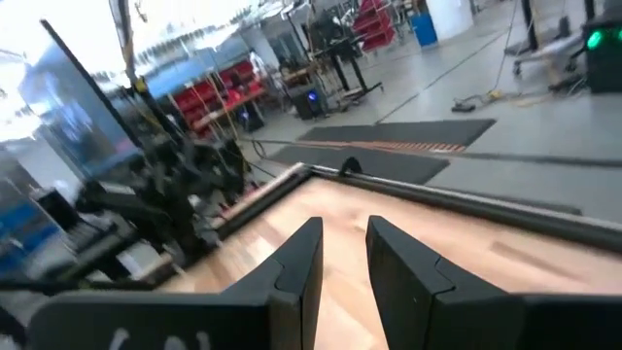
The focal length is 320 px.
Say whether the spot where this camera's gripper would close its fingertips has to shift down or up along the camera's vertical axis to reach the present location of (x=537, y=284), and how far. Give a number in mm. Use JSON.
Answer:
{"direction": "down", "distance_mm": 103}

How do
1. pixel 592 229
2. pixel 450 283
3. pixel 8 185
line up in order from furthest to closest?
pixel 8 185, pixel 592 229, pixel 450 283

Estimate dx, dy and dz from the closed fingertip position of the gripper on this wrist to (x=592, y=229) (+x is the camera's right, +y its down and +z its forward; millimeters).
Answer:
(314, 43, 252)

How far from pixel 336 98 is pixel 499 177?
2.825 metres

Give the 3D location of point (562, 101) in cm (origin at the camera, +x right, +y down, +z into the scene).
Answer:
(183.4, -55.3, 229.0)

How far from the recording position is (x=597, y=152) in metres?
1.731

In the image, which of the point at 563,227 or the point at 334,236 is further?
the point at 334,236

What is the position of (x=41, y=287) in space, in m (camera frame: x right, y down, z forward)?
(-0.528, 0.215, 0.604)

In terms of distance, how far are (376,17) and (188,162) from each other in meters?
4.919

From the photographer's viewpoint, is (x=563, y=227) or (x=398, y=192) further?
(x=398, y=192)

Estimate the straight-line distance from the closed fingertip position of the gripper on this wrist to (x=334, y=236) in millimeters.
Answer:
477

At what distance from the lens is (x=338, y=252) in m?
0.533

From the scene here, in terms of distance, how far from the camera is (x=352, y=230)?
569 mm

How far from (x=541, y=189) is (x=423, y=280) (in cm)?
200.9

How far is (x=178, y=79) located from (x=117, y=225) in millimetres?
3942

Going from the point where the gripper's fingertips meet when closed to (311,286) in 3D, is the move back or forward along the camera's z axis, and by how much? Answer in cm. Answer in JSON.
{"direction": "back", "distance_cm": 3.4}

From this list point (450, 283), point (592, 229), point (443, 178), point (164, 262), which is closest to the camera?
point (450, 283)

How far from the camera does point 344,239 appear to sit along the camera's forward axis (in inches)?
21.89

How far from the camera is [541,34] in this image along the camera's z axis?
3050mm

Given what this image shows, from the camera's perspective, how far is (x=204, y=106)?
4.611 meters

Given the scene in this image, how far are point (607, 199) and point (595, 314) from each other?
194.1cm

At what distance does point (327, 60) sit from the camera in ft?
14.278

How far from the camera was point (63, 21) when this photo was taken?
3080 millimetres

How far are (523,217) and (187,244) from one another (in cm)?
65.6

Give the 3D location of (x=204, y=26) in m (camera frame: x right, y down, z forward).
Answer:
(-1.566, -2.157, 4.493)

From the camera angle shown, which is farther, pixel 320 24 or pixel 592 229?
pixel 320 24

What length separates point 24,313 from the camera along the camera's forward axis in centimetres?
61.3
